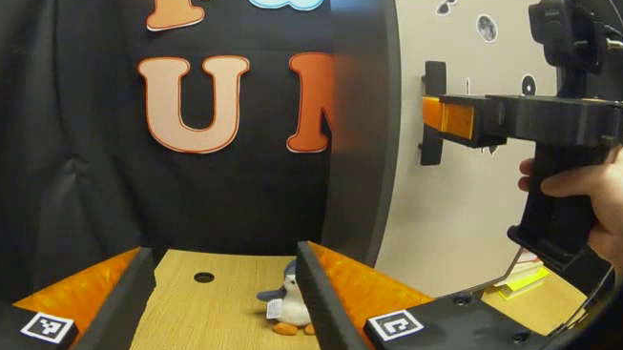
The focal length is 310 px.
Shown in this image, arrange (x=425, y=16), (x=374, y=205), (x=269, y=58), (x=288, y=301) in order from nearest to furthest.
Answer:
1. (x=425, y=16)
2. (x=374, y=205)
3. (x=288, y=301)
4. (x=269, y=58)

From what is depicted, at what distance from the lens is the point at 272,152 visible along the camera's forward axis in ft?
3.00

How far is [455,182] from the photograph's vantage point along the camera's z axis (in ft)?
1.36

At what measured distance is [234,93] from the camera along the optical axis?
32.56 inches

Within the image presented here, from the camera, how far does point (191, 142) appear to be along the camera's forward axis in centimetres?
85.2

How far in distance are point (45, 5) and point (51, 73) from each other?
0.24 meters

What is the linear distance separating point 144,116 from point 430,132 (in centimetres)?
79.0

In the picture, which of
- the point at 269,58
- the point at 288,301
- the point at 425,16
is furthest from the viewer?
the point at 269,58

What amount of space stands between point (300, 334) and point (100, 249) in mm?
742

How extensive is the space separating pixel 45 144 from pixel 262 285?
0.76 metres

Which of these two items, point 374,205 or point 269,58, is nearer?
point 374,205

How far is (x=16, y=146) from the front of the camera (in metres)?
0.49

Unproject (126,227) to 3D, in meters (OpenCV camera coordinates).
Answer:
(-0.611, 0.237, 0.904)

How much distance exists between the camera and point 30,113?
51.7cm

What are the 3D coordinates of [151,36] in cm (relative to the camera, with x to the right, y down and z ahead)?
(-45.5, -45.3, 70.9)

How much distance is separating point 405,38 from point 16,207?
925mm

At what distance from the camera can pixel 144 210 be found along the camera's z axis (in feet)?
2.98

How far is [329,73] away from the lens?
2.815 ft

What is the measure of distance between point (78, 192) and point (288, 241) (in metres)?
0.72

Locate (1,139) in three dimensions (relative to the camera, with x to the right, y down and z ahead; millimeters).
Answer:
(-699, -46, 429)

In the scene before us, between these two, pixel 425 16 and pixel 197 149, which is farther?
pixel 197 149

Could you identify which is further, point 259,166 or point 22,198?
point 259,166

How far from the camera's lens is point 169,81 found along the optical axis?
2.523ft
